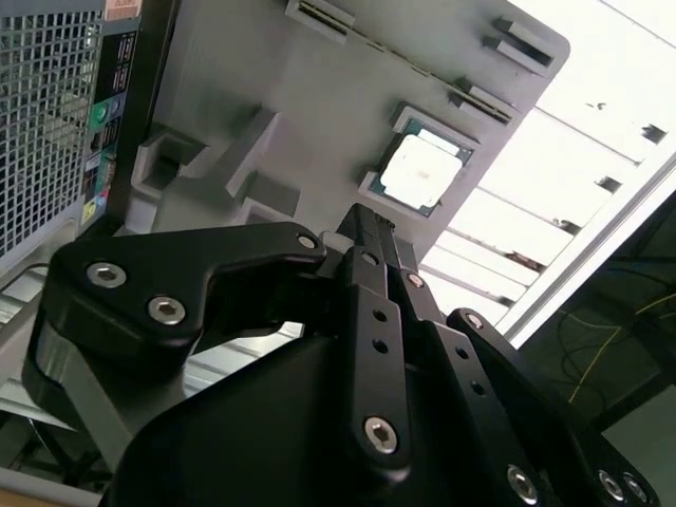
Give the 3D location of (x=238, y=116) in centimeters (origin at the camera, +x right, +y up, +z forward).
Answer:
(-6.4, 8.8, 27.3)

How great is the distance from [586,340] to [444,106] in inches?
56.93

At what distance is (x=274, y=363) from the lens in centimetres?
7.9

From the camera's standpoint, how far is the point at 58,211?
23.5 centimetres

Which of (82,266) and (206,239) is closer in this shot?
(82,266)

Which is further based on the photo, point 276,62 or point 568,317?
point 568,317

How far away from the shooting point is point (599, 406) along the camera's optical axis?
1.588 meters

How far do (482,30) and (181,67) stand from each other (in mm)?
183

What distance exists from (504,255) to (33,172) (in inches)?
12.18

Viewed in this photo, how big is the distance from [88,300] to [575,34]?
0.290 m

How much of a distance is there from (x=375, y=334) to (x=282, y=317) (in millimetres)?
34

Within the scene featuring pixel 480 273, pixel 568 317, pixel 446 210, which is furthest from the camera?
pixel 568 317

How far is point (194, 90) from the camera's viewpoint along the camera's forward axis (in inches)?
10.46

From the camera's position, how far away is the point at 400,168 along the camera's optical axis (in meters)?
0.273

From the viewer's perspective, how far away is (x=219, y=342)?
0.103 m

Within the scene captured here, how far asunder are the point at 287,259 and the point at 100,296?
46 millimetres

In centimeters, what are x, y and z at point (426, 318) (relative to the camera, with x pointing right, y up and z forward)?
(2.4, -1.8, 11.2)

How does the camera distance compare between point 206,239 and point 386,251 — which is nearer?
point 206,239

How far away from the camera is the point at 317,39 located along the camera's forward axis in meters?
0.247

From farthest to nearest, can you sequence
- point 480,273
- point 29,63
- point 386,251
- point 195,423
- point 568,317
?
point 568,317
point 480,273
point 29,63
point 386,251
point 195,423

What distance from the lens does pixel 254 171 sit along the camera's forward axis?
291mm

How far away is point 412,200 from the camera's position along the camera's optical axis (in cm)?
28.6

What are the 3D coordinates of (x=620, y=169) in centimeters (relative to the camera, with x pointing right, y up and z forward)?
(19.9, 5.7, 28.9)
